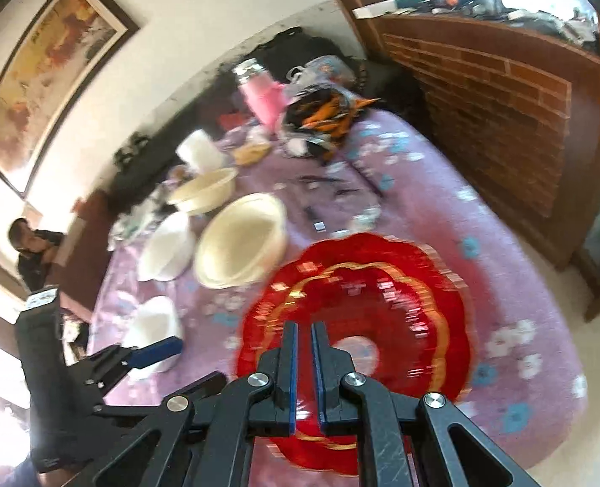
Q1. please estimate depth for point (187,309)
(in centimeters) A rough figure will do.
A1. 38 cm

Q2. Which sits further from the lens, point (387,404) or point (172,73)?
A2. point (172,73)

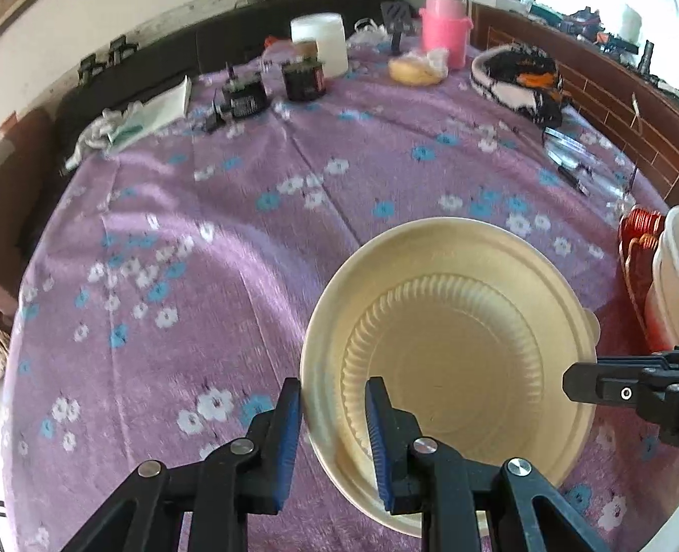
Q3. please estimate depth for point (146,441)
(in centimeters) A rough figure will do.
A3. 17 cm

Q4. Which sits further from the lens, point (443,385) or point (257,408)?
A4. point (257,408)

